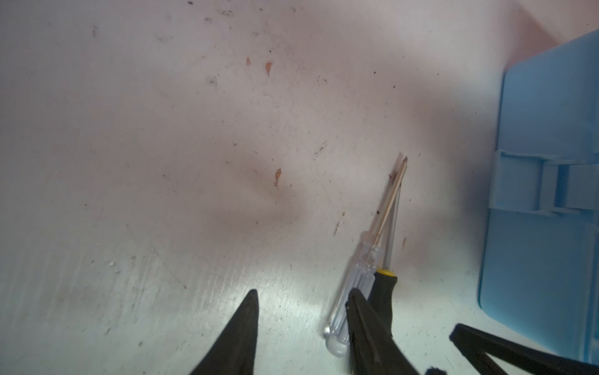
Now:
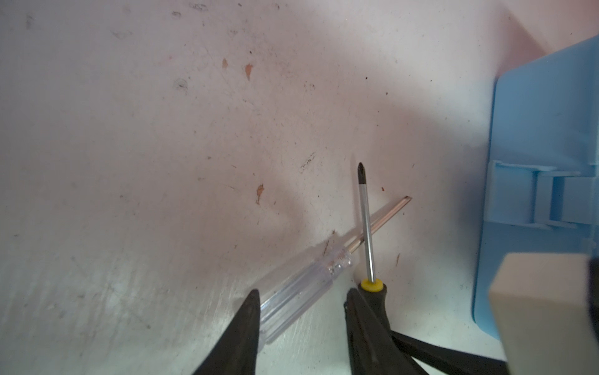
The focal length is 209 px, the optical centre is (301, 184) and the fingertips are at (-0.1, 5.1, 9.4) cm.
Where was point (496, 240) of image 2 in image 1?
[502, 226]
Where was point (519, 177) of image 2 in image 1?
[525, 166]
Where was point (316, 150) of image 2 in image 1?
[328, 139]
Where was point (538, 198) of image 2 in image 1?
[543, 186]
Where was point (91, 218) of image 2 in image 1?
[141, 193]
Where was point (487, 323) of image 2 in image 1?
[493, 309]
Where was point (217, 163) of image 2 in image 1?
[242, 149]
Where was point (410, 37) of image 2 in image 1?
[417, 33]
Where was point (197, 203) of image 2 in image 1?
[225, 183]
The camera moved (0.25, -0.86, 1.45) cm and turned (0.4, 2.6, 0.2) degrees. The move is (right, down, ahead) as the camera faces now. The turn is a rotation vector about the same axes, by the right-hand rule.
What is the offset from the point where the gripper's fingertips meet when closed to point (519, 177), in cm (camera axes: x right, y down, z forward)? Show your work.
Same point in image 1: (525, 166)
Lens distortion: small, but non-square pixels can throw off triangulation
Depth: about 17.5 cm
Right of the camera = (x - centre x) * depth / focal length = (519 - 301) * 17.5 / 209 = 18.3 cm
Down from the camera = (y - centre y) * depth / focal length = (177 - 184) * 17.5 / 209 = -0.6 cm
From the fingertips = (right, down, depth) - fingertips = (18.3, -0.6, 17.5) - (-0.1, 5.1, 9.4) = (18.4, -5.7, 8.1) cm
Between the fingers? no
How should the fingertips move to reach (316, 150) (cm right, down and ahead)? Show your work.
Same point in image 1: (328, 139)
Lens distortion: small
Without the rotation = (328, 139) rotated by (-0.4, -2.6, -0.2) degrees = (318, 141)
Parallax in y = 141 - 150 = -9 px, too small to triangulate
Depth: about 13.5 cm
Right of the camera: about 1.0 cm
Down from the camera: about -2.0 cm
From the fingertips = (right, down, depth) - fingertips = (1.0, -2.0, 13.5) - (-0.1, 5.1, 9.4) = (1.1, -7.1, 4.1) cm
Between the fingers? no
